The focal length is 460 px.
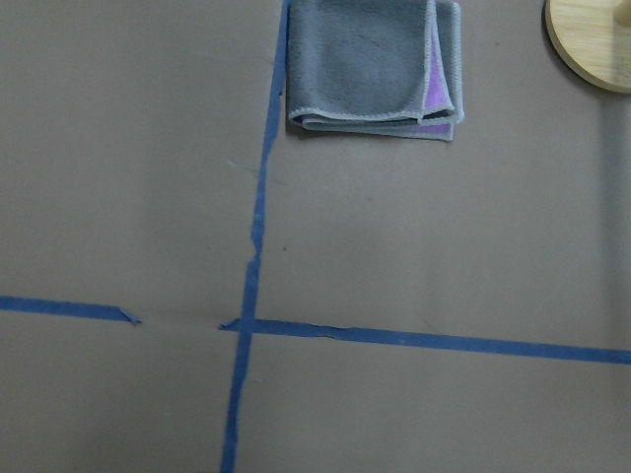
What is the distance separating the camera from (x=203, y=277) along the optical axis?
0.328 m

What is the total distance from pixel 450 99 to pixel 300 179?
0.424ft

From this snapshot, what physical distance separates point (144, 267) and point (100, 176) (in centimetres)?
7.6

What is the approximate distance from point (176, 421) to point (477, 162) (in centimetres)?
29.1

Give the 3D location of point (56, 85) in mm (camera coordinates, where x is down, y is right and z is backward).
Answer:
(-114, -198, -346)

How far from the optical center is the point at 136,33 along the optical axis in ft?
1.172

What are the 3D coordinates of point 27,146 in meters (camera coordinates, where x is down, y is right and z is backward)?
(-0.066, -0.215, -0.337)

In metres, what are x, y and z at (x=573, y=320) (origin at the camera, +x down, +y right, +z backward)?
(0.064, 0.191, -0.339)

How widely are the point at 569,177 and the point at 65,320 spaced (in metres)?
0.391

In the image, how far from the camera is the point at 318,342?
0.326 m

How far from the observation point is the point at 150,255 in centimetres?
32.9

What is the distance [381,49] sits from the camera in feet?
1.160

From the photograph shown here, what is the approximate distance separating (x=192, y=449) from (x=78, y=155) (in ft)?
0.745

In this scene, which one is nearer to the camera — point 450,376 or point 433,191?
point 450,376

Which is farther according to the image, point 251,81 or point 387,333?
point 251,81

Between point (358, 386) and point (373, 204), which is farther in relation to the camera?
point (373, 204)

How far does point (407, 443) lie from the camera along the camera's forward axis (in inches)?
12.49

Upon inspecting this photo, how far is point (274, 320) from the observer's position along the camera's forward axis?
0.326 metres

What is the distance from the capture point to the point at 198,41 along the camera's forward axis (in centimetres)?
35.9

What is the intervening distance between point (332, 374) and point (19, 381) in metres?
0.214

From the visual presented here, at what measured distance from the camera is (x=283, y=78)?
0.358m
